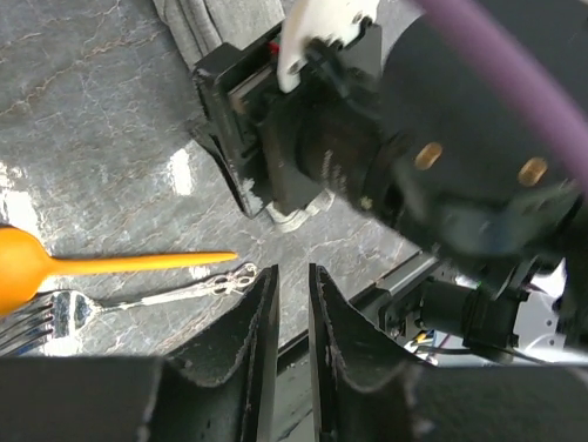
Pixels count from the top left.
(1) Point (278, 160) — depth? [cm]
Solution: About 19.7 cm.
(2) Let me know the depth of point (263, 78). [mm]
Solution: Estimated at 177 mm.
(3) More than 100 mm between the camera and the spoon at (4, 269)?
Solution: yes
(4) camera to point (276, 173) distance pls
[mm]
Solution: About 204 mm from the camera.
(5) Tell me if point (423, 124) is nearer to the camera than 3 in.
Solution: no
